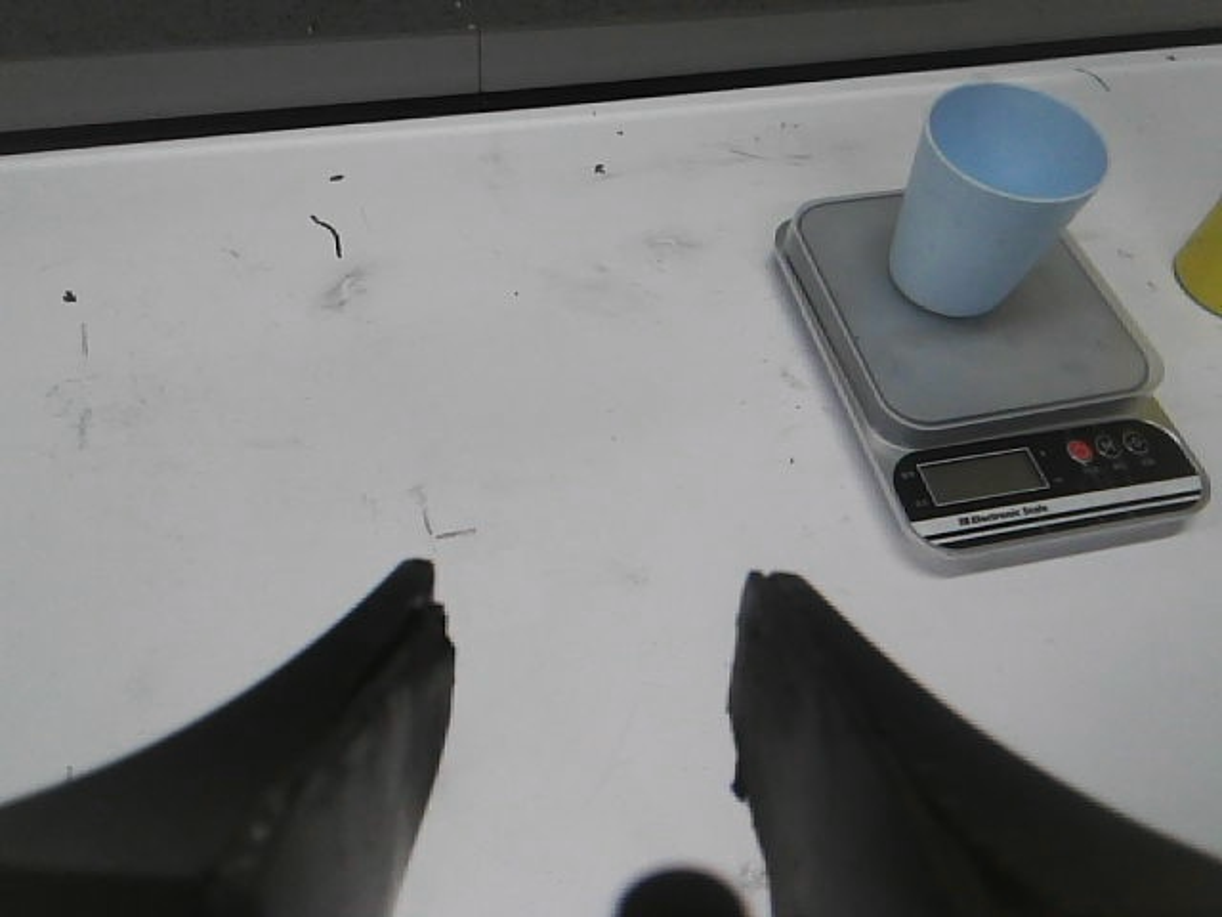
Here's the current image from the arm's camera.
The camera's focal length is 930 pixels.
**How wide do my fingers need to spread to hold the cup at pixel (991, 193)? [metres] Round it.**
approx. 0.06 m

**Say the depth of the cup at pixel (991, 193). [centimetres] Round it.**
approx. 37 cm

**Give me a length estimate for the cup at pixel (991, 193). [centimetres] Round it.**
approx. 10 cm

